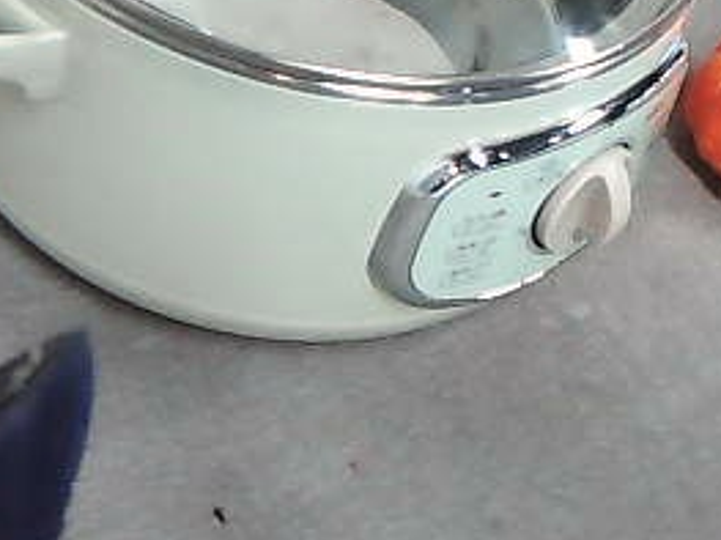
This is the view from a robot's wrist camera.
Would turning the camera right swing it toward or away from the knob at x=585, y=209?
Toward

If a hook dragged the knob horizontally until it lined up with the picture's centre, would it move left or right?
Left

